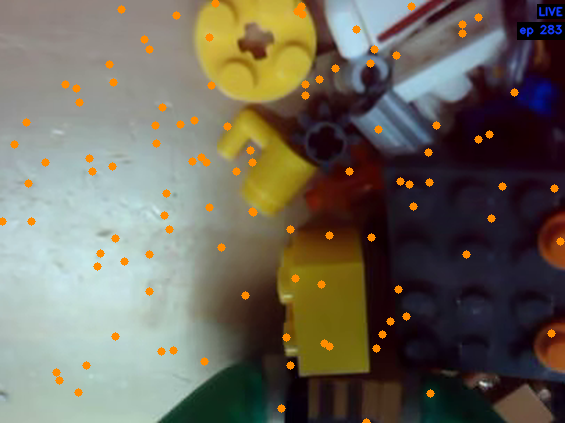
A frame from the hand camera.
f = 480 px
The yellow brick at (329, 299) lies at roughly 4 inches from the camera.
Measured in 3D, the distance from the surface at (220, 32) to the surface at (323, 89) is 1 inch.
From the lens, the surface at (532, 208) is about 4 inches away.
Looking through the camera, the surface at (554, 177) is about 4 inches away.
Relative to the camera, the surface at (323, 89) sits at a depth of 5 inches.
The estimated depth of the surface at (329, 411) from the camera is 5 inches.
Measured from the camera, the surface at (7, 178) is 5 inches away.
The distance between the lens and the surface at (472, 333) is 4 inches.
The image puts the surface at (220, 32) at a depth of 4 inches.
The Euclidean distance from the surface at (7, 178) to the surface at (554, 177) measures 5 inches.
